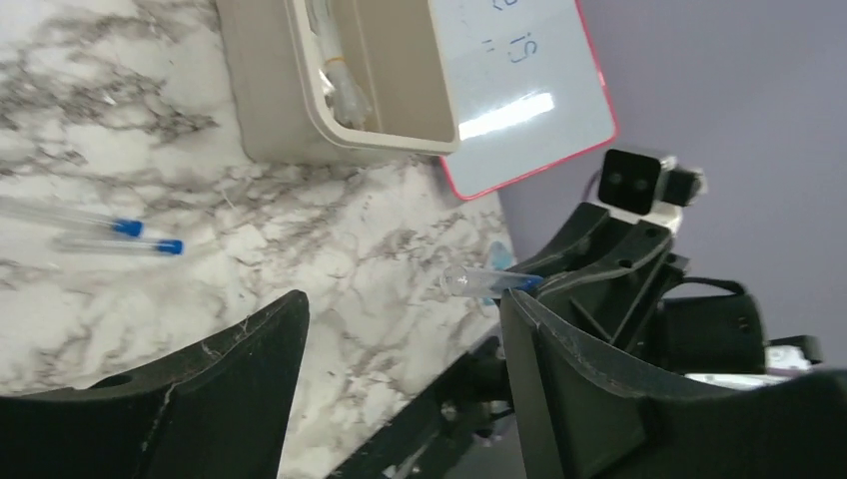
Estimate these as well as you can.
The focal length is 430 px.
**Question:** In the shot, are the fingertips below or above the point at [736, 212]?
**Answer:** below

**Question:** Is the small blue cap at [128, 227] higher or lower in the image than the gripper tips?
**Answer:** higher

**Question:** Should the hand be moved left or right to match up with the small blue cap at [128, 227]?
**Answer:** left

